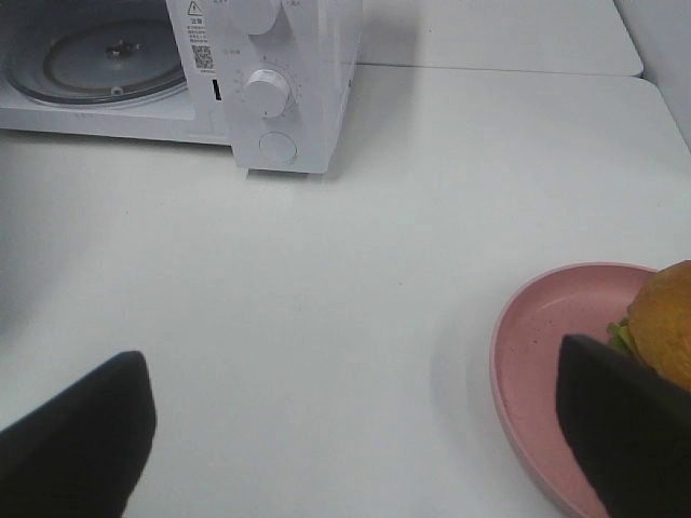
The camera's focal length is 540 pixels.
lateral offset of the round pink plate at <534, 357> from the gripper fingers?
right 14.1 cm

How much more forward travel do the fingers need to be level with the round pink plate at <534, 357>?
23.1 cm

